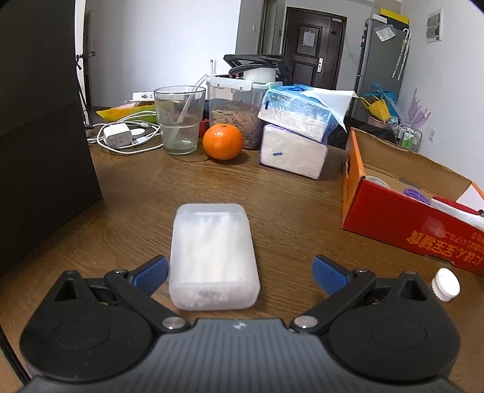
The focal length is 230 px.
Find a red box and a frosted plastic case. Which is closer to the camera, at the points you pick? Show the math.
Red box: pixel (380, 213), depth: about 21.5 cm
Frosted plastic case: pixel (212, 259), depth: about 15.7 cm
Compare the depths: 15.7 < 21.5
Closer: frosted plastic case
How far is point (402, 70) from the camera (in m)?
1.874
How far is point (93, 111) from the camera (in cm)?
323.5
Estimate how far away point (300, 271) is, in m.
0.199
